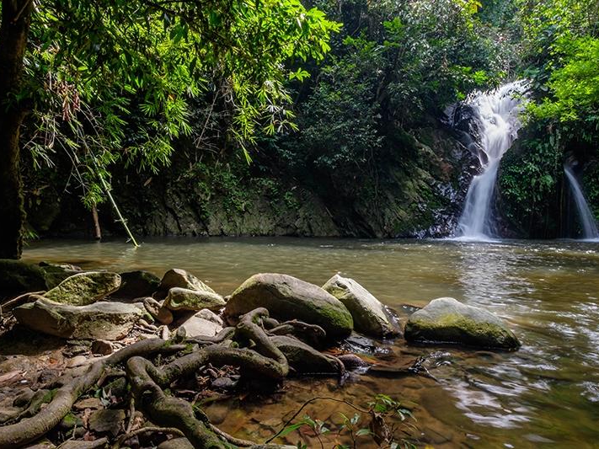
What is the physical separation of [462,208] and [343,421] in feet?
55.1

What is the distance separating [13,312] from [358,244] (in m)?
11.3

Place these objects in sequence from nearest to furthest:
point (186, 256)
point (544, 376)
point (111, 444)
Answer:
point (111, 444) < point (544, 376) < point (186, 256)

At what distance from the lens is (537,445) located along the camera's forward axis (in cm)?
196

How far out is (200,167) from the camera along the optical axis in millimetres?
16051

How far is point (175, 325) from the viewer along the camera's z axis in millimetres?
3576

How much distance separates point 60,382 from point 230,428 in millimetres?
1019

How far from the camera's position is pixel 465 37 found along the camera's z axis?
52.8ft

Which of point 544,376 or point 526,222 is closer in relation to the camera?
point 544,376

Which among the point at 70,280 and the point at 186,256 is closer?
the point at 70,280

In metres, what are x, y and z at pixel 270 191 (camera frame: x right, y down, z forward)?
(-1.39, -1.60, 17.59)

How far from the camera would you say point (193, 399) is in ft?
7.29

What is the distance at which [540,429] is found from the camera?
2112mm

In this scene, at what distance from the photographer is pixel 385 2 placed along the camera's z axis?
15.8 m

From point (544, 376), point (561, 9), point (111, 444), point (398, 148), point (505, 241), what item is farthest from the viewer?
point (398, 148)

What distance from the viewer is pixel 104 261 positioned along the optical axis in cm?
794

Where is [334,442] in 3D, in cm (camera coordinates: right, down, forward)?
(19, 117, 194)

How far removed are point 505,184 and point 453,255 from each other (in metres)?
8.85

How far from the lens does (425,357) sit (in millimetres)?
3147

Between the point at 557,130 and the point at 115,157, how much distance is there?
60.8 feet

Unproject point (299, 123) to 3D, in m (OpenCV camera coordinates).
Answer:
(0.00, -4.88, 17.50)

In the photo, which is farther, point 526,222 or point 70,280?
point 526,222

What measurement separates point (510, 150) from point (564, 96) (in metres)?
6.44
